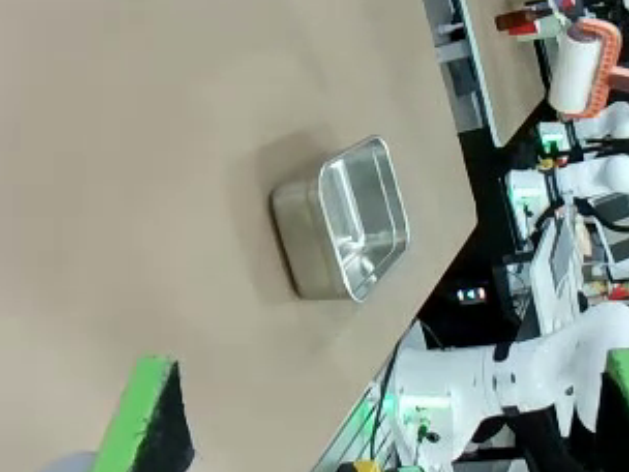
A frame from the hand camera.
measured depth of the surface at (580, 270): 111.8 inches.
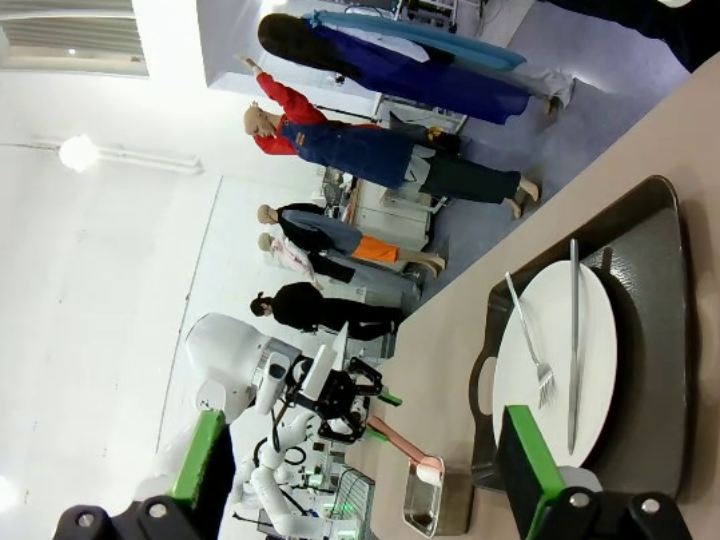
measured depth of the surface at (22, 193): 170.8 inches.
